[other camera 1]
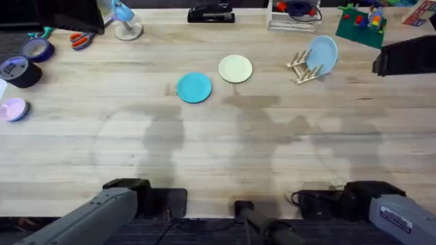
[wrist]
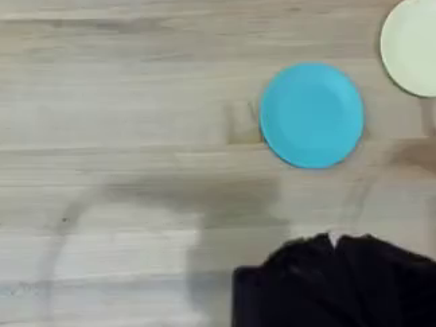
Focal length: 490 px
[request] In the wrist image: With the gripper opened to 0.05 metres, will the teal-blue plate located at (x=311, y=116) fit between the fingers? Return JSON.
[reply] {"value": false}
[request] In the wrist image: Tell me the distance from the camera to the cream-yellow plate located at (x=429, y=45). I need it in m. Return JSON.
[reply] {"value_m": 0.548}
